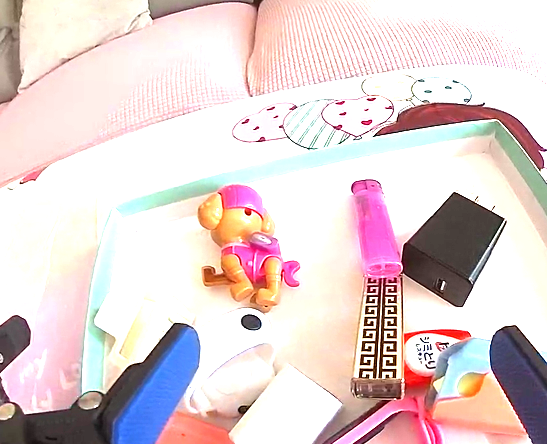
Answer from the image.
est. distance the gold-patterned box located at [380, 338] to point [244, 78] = 428 mm
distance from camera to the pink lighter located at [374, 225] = 187 mm
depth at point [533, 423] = 60 mm
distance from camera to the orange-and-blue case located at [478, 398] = 111 mm
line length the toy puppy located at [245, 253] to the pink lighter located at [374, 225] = 73 mm
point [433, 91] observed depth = 289 mm
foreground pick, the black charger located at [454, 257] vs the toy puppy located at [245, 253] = the black charger
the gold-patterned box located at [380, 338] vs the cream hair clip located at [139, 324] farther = the cream hair clip
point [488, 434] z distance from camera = 122 mm
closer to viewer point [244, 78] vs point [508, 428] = point [508, 428]
